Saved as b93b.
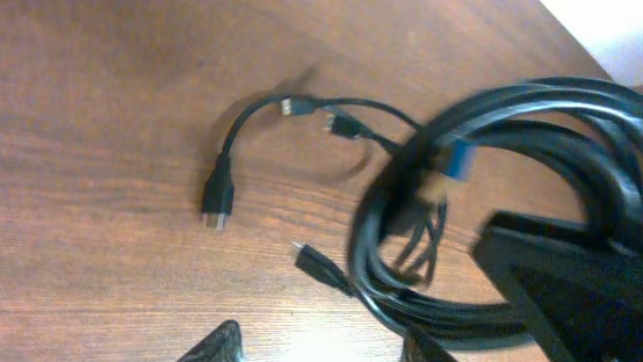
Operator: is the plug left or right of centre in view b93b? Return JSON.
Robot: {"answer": "left"}
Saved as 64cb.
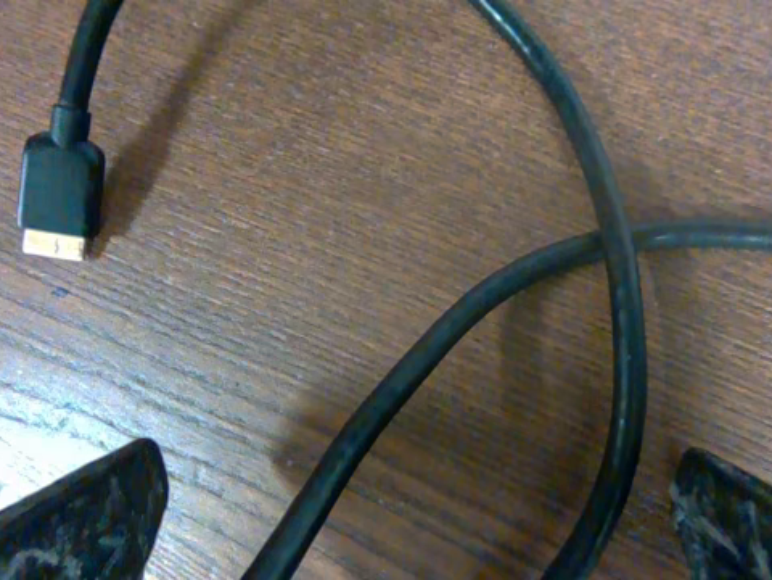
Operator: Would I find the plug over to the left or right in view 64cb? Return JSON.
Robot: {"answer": "left"}
